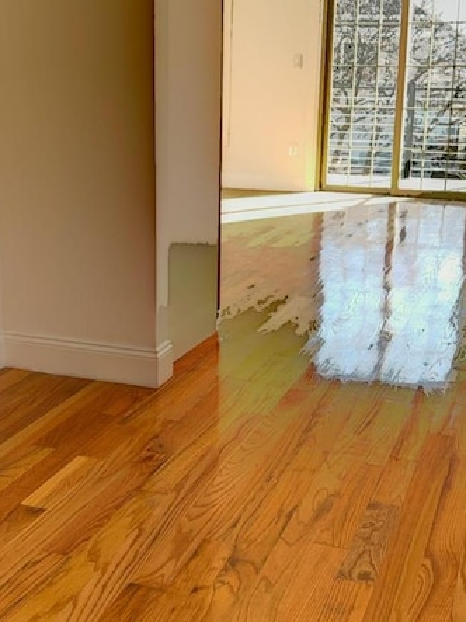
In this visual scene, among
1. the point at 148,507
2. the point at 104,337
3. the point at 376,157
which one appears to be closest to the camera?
the point at 148,507

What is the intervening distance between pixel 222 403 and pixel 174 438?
0.98 ft

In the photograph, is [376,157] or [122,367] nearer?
[122,367]

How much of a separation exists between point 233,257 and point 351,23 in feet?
12.0

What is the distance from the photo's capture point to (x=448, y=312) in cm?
368

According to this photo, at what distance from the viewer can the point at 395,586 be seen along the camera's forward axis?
1.68m

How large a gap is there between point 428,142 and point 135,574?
6347 mm

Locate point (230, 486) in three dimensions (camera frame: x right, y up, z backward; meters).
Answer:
(-0.01, -0.43, -2.08)

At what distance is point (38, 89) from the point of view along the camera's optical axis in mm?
2608

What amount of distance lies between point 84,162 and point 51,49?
14.2 inches

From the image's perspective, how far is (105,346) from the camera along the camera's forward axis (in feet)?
9.01

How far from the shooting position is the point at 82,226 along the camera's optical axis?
2.68 meters

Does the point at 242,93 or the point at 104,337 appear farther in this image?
the point at 242,93

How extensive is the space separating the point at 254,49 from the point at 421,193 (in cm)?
201

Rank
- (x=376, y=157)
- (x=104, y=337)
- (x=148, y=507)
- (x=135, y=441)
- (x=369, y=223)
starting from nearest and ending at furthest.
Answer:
(x=148, y=507) → (x=135, y=441) → (x=104, y=337) → (x=369, y=223) → (x=376, y=157)

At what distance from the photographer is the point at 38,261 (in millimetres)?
2750

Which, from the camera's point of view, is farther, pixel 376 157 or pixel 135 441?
pixel 376 157

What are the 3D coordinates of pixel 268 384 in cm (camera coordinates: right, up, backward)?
(12, -24, -279)

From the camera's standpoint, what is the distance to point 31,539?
1.82m

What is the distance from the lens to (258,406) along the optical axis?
2.59 meters

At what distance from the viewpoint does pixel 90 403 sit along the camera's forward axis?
2.58 m

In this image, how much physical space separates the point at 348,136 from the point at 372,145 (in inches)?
9.1

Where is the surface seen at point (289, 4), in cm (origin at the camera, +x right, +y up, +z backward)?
(51, 277, -751)
